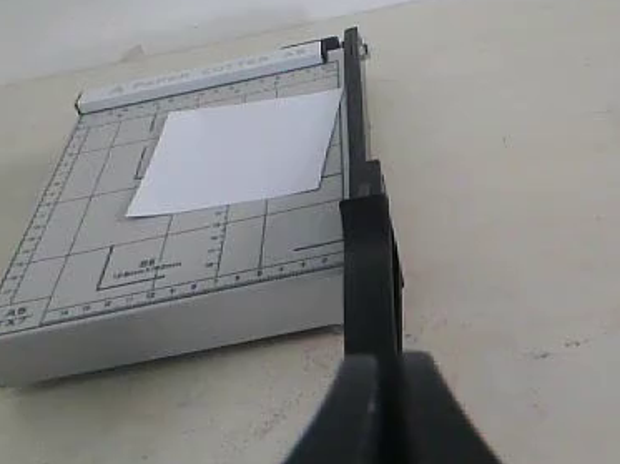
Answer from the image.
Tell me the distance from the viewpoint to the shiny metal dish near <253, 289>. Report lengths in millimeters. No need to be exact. Not found
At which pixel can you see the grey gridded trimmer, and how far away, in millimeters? <163, 280>, 382 mm
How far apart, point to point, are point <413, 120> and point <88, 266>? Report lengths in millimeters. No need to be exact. 211
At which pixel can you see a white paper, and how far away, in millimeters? <241, 150>, 453 mm
